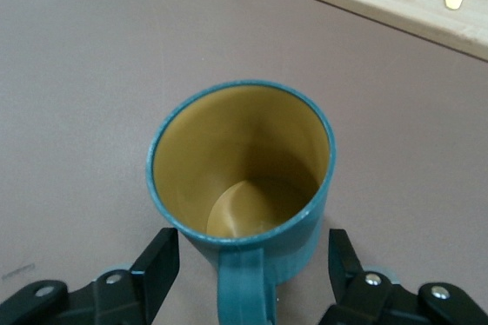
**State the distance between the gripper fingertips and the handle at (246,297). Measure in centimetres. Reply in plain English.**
The gap between the jaw tips and the handle at (246,297) is about 4.0 centimetres.

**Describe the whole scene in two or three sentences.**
A mug that is blue on the outside and yellowish on the inside stands on a plain greyish-beige surface, with its handle toward the bottom of the photo. Two black gripper fingers with visible screws reach in from the lower left and lower right. Part of a pale, wood-like object shows in the top right corner.

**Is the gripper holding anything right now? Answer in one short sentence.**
No, the gripper's jaws are open and it doesn't appear to be holding anything.

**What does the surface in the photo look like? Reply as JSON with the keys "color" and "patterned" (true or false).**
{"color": "greyish beige", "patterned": false}

